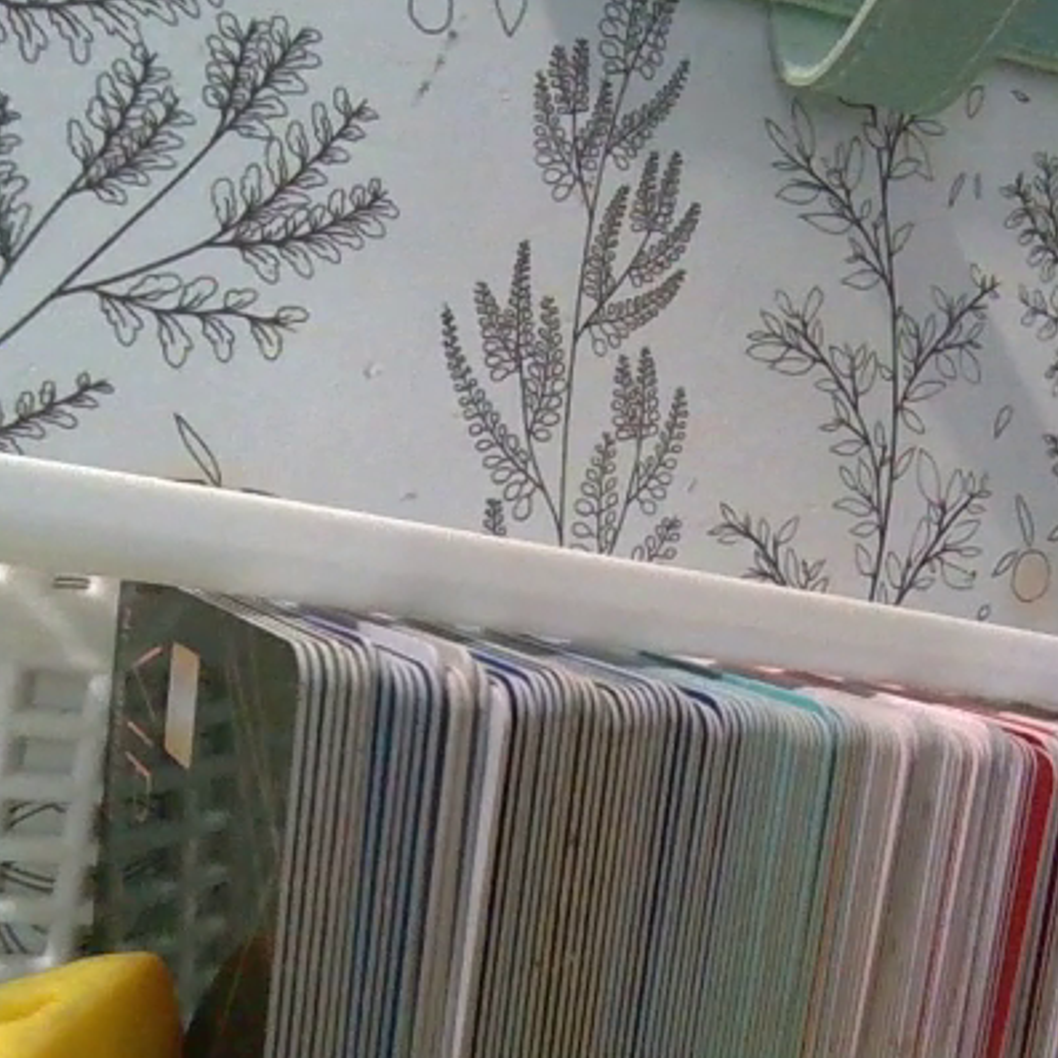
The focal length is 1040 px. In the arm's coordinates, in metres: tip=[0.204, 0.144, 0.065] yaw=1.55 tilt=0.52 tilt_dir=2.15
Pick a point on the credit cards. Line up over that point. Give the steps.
Credit cards: pixel (768, 952)
Where the gripper would land: (626, 1000)
Gap right in the picture ≈ 0.014 m
Gap up in the picture ≈ 0.003 m
Picture right, in the arm's axes = (cos(yaw), sin(yaw)) = (cos(1.55), sin(1.55)) = (0.021, 1.000)
Picture up, in the arm's axes = (-sin(yaw), cos(yaw)) = (-1.000, 0.021)
Move = gap right × picture right + gap up × picture up = 0.014 × (0.021, 1.000) + 0.003 × (-1.000, 0.021) = (-0.003, 0.014) m
Goal = tip + move = (0.204, 0.144) + (-0.003, 0.014) = (0.201, 0.158) m
Distance to move = √((-0.003)² + 0.014²) = 0.014 m
Already lined up (within 0.02 m)? 0.014 < 0.02, so yes
